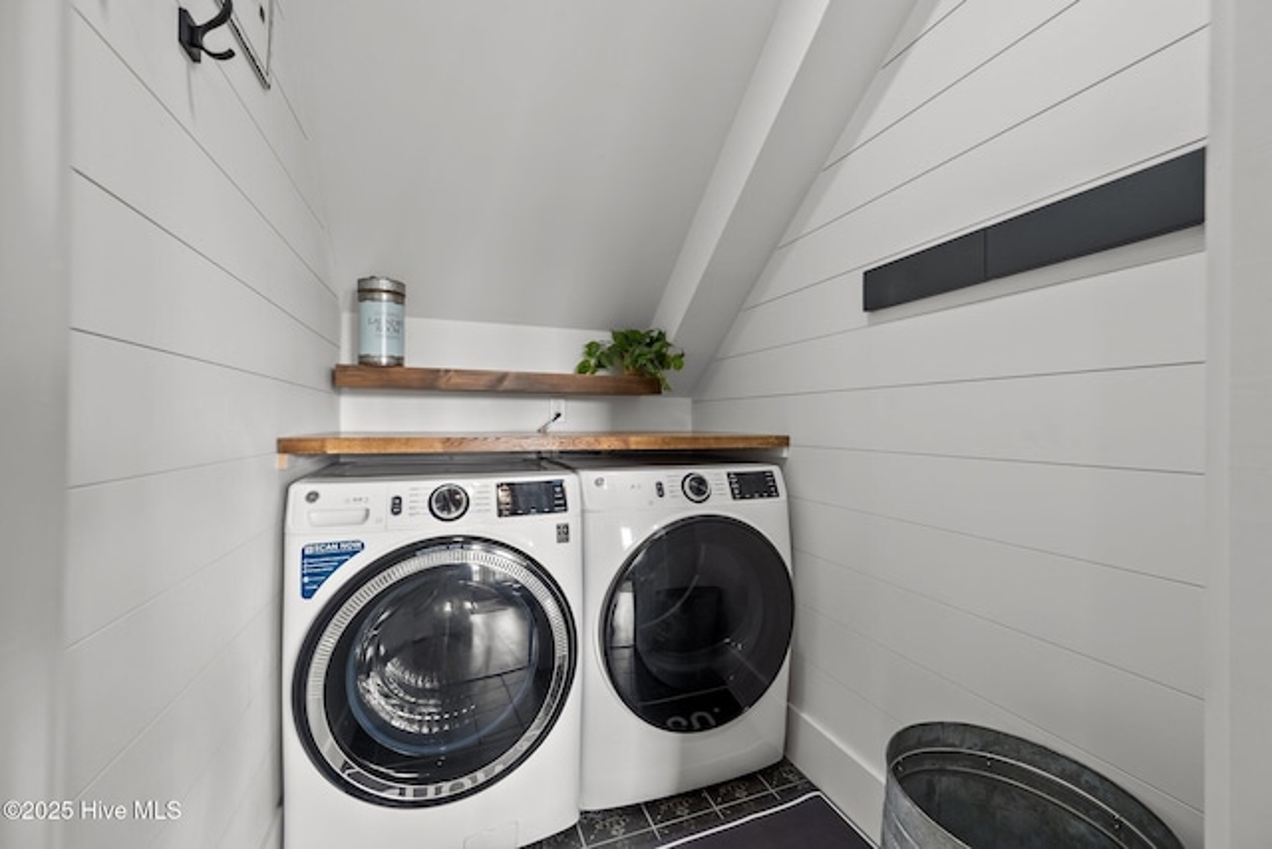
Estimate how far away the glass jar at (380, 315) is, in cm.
168.8
